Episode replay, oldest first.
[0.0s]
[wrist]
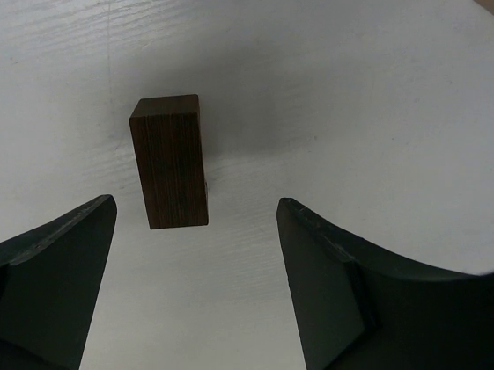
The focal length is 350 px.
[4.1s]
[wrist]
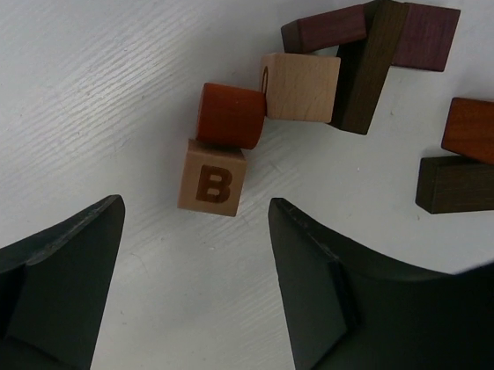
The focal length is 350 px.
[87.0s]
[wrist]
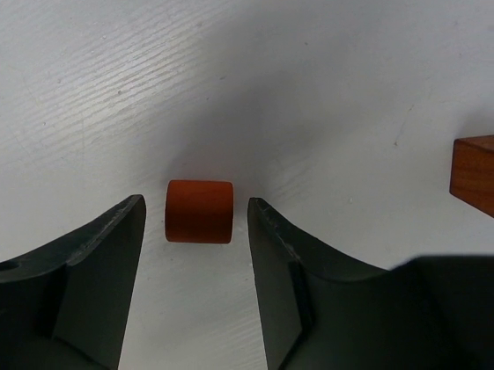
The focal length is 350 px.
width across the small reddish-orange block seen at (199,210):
29 millimetres
